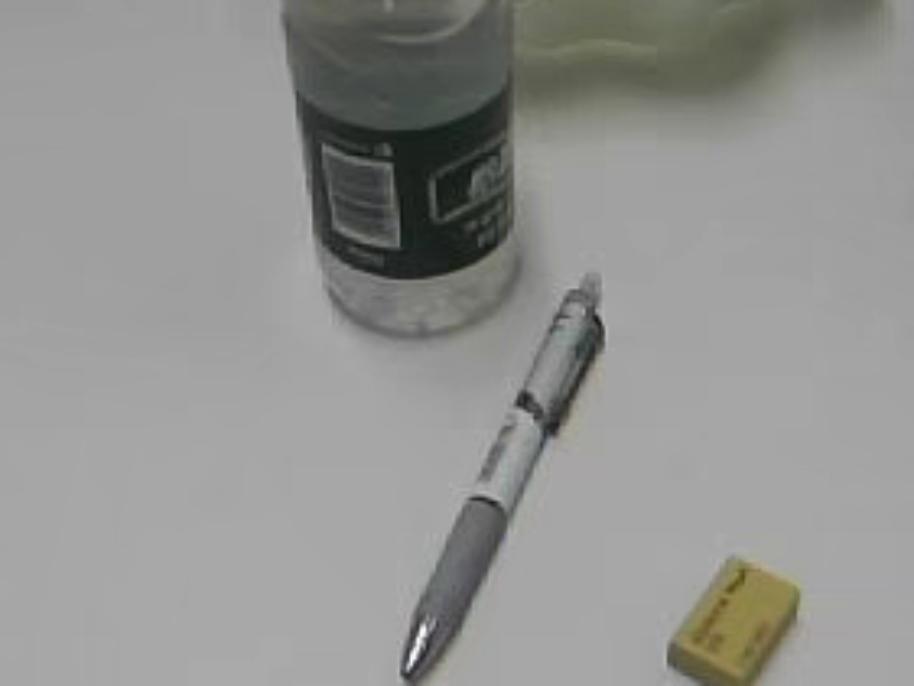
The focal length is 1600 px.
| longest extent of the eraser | 35 mm |
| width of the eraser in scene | 23 mm |
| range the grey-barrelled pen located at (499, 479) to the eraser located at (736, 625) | 78 mm |
